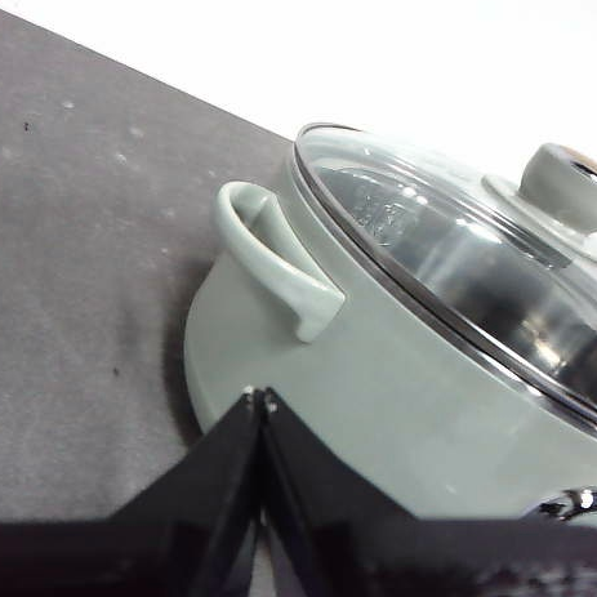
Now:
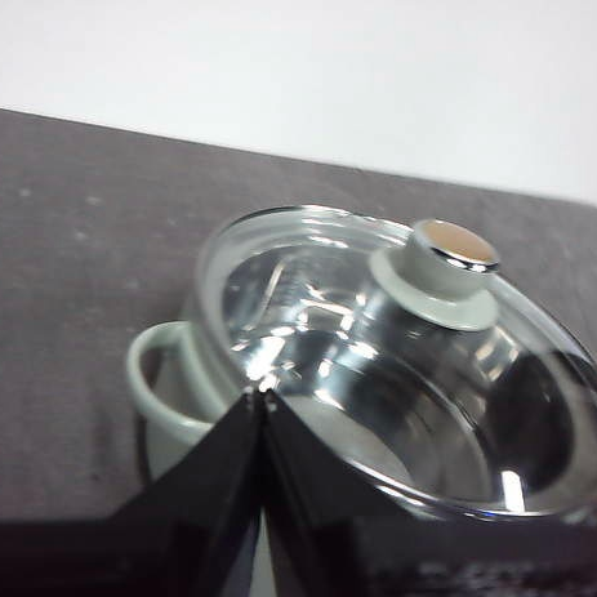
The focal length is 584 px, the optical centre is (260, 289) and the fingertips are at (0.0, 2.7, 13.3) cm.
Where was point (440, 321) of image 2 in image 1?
[562, 243]
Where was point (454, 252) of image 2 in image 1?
[593, 168]
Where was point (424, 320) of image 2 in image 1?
[541, 242]
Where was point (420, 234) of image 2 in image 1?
[554, 147]
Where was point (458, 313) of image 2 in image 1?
[581, 240]
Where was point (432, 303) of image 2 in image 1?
[554, 225]
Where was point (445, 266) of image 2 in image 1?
[582, 180]
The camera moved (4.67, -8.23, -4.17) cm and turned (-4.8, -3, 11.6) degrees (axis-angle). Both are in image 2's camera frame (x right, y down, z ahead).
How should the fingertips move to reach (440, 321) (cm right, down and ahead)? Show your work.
Same point in image 1: (562, 243)
Lens distortion: small
Corrected for the turn = (562, 243) rotated by (4.8, 3, -11.6) degrees = (585, 126)
Shift in y = 126 - 321 = -195 px
Pixels from centre = 126 - 289 = -163 px
Depth = (focal length × move down - pixels from centre × move ahead) / shift = (584 × (-8.23) - (-163) × (-4.17)) / (-195) = (-4806.32 - 679.71) / (-195) = -5486.03 / (-195) = 28.1 cm
Right of the camera = (x - centre x) × depth / focal length = (440 - 260) × 28.1 / 584 = 8.7 cm
Down from the camera = (y - centre y) × depth / focal length = (321 - 289) × 28.1 / 584 = 1.5 cm
Offset = (right, down, depth) - fingertips = (8.7, 1.5, 28.1) - (0.0, 2.7, 13.3) = (8.7, -1.2, 14.8) cm
Between the fingers? no
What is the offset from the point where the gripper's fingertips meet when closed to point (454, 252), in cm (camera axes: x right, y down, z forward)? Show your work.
Same point in image 1: (593, 168)
Lens distortion: small
Corrected for the turn = (593, 168) rotated by (4.8, 3, -11.6) degrees = (606, 39)
Shift in y = 39 - 252 = -213 px
Pixels from centre = 39 - 289 = -250 px
Depth = (focal length × move down - pixels from centre × move ahead) / shift = (584 × (-8.23) - (-250) × (-4.17)) / (-213) = (-4806.32 - 1042.5) / (-213) = -5848.82 / (-213) = 27.5 cm
Right of the camera = (x - centre x) × depth / focal length = (454 - 260) × 27.5 / 584 = 9.1 cm
Down from the camera = (y - centre y) × depth / focal length = (252 - 289) × 27.5 / 584 = -1.7 cm
Offset = (right, down, depth) - fingertips = (9.1, -1.7, 27.5) - (0.0, 2.7, 13.3) = (9.1, -4.4, 14.2) cm
Between the fingers? no
